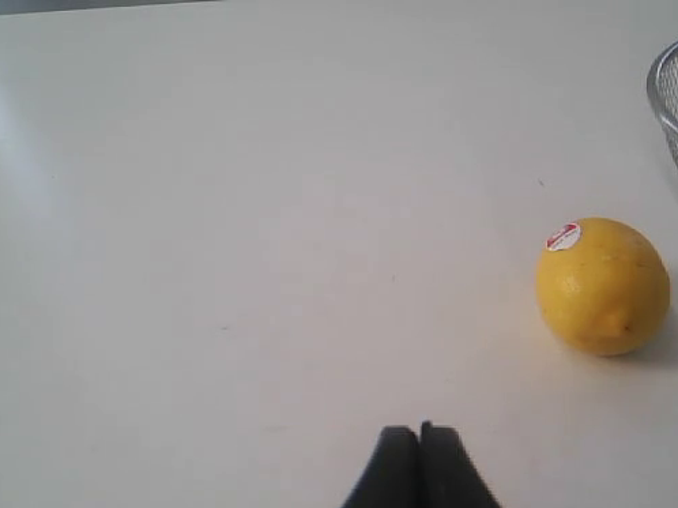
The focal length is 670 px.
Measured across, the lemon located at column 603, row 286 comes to 5.3 centimeters.
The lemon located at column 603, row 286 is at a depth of 26.5 centimeters.
